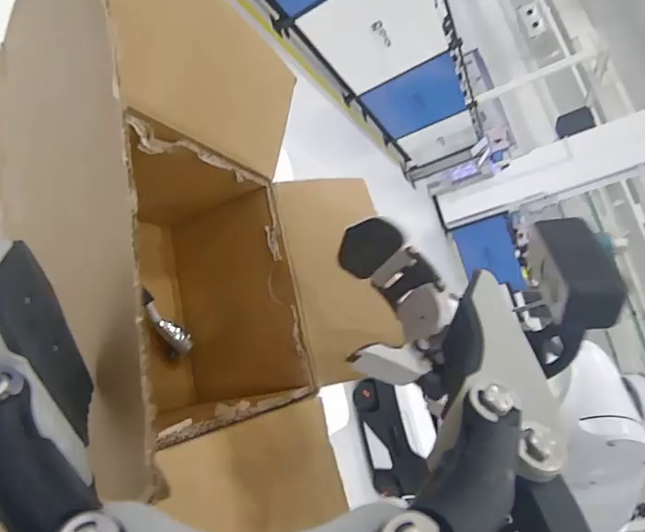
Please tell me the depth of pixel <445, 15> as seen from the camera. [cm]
350.4cm

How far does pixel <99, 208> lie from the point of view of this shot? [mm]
143mm

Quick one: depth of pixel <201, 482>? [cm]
26.9cm

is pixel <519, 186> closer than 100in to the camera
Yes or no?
no

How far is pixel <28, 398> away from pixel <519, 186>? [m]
6.982m

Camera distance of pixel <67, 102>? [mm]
161mm

